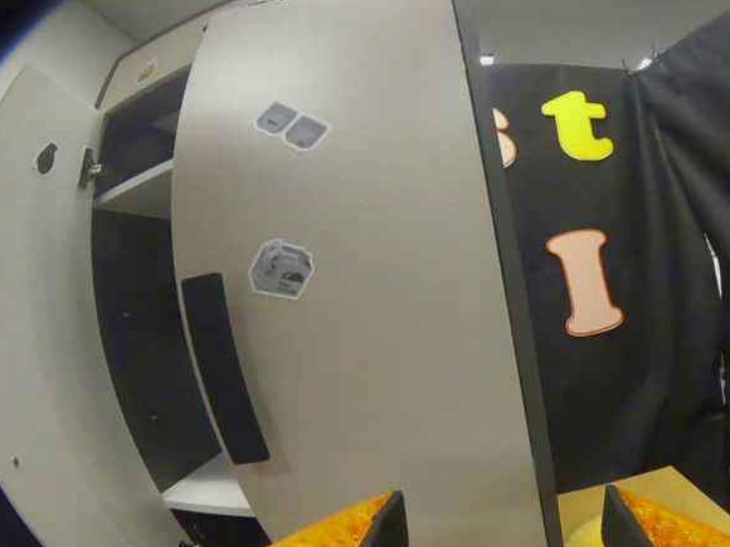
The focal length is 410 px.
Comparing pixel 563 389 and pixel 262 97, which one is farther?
pixel 563 389

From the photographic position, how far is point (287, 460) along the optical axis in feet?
1.00

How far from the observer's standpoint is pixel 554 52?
109.8 cm

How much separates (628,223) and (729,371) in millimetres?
544

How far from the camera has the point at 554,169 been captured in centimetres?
96.1

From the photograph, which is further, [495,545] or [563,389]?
[563,389]

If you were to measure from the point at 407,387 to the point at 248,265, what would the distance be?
0.552 ft

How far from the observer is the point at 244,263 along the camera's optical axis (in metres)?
0.32

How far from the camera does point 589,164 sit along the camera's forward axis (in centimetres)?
95.6

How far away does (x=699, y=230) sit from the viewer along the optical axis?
2.595ft

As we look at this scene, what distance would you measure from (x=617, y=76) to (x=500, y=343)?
1.30 metres

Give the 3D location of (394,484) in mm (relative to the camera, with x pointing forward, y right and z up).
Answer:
(296, 13, -198)

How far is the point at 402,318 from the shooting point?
30.7 cm

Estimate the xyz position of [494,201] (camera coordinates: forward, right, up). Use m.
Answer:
(0.307, 0.099, 0.067)

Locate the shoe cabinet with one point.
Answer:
[135,182]

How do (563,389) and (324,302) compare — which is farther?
(563,389)

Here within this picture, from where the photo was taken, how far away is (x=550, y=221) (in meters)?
0.93

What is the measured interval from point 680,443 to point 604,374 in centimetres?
34.4
